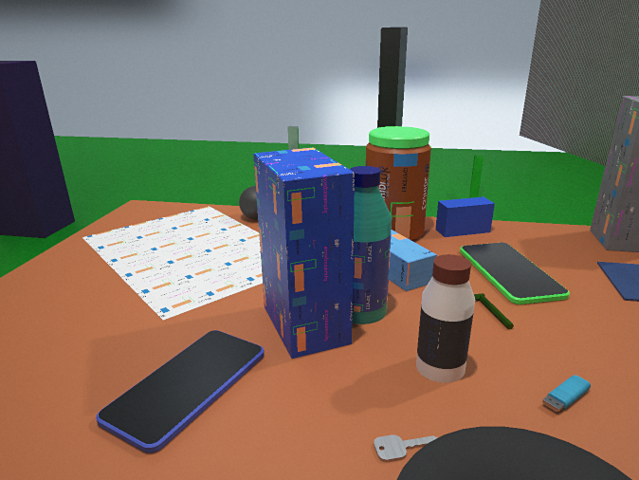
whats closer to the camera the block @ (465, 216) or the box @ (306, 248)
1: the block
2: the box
2
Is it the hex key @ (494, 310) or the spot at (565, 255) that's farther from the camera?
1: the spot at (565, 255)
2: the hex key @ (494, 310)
1
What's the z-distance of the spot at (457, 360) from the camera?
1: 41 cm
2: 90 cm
1
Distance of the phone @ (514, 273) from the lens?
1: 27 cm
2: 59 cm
2
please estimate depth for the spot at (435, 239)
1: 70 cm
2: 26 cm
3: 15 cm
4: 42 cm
1
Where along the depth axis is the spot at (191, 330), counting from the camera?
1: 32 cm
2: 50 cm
2
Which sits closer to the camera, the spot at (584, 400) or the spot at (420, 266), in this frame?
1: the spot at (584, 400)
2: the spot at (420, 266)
1
